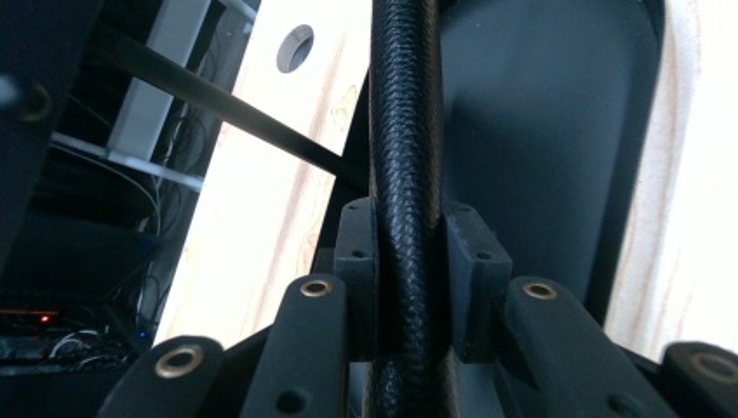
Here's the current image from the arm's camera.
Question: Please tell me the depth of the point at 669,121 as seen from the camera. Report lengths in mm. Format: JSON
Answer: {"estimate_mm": 170}

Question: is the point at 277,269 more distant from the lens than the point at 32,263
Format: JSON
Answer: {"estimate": false}

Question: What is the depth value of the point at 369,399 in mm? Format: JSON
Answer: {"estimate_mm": 90}

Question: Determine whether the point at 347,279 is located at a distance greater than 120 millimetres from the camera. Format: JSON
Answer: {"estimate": false}

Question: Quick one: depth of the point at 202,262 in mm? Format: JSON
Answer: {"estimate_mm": 357}

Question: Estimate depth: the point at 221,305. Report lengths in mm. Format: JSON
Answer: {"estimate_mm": 324}

